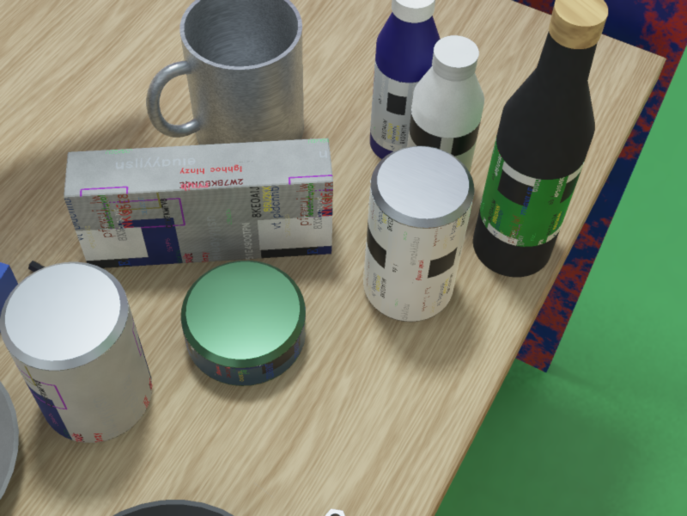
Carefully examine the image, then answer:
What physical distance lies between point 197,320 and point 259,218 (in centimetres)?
8.5

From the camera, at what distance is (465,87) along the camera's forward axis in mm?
652

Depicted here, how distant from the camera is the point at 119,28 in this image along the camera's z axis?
85.3 centimetres

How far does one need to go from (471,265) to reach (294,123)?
0.177m

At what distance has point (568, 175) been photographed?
62.2 cm

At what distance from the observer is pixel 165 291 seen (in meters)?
0.701

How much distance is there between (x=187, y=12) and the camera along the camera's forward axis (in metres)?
0.708

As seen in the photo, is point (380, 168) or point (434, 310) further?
point (434, 310)

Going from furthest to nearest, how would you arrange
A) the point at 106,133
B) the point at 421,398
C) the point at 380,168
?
the point at 106,133, the point at 421,398, the point at 380,168

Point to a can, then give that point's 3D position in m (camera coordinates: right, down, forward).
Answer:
(78, 350), at (-0.151, 0.053, 0.548)

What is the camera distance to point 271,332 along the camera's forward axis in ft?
2.110

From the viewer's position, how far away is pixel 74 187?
64.2 cm

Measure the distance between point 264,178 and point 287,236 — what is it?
2.48 inches

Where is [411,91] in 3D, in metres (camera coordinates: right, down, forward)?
(0.050, -0.122, 0.705)

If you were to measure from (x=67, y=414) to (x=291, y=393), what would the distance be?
14.9 centimetres

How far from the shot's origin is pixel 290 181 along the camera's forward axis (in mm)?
649

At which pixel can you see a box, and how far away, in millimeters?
[201, 202], 656 millimeters

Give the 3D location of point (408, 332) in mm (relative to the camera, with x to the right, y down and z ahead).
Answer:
(46, 53, 686)

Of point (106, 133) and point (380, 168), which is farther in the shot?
point (106, 133)
